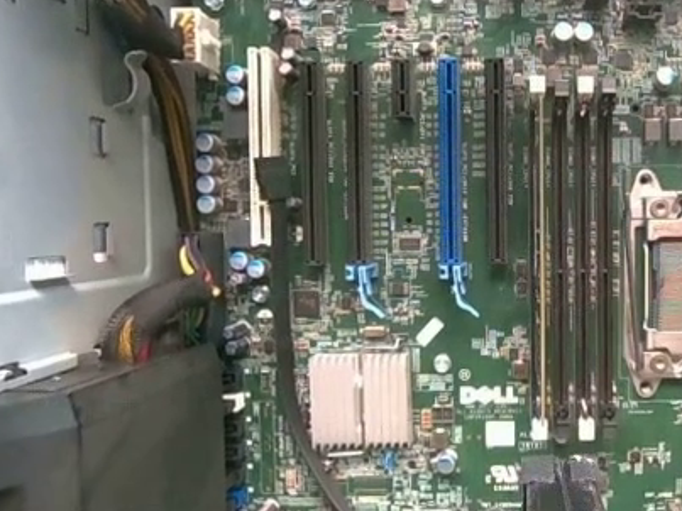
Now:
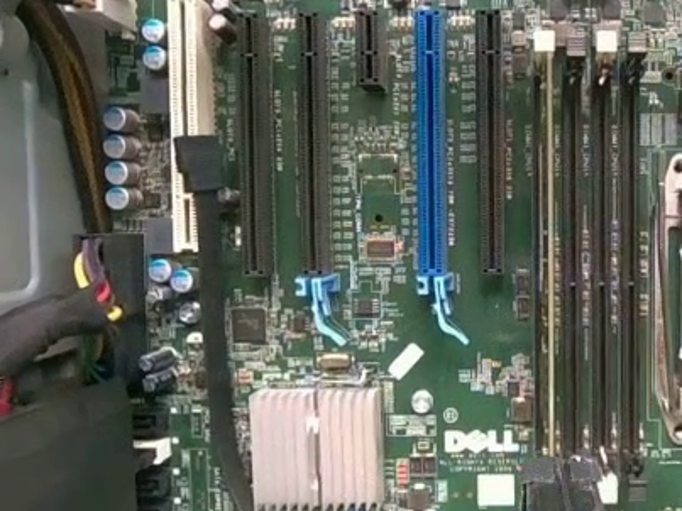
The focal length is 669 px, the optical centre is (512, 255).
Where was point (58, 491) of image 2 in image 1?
[179, 421]
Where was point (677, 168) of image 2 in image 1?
[642, 180]
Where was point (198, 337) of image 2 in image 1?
[267, 313]
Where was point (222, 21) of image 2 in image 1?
[289, 67]
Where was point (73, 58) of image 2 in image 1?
[177, 97]
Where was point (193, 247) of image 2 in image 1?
[267, 243]
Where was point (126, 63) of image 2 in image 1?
[210, 98]
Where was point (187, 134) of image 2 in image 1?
[262, 155]
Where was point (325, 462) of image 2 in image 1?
[367, 411]
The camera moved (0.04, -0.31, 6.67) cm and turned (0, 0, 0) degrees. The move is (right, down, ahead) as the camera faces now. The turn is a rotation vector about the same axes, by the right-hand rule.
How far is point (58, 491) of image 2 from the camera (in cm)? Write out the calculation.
Match in image 1: (179, 421)
Lens distortion: too large to triangulate
Depth ≈ 18.2 cm
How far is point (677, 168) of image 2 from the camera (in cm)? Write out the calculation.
Match in image 1: (642, 180)
Lens distortion: small
Corrected for the turn = (642, 180) rotated by (0, 0, 0) degrees = (642, 180)
Parallax in x = 642 - 677 = -35 px
Pixels from centre = 642 - 512 = 130 px
Depth = (focal length * move right - pixels from centre * move ahead) / parallax = (669 * 0.04 - 130 * 6.67) / (-35) = (26.76 - 867.1) / (-35) = -840.34 / (-35) = 24.0 cm
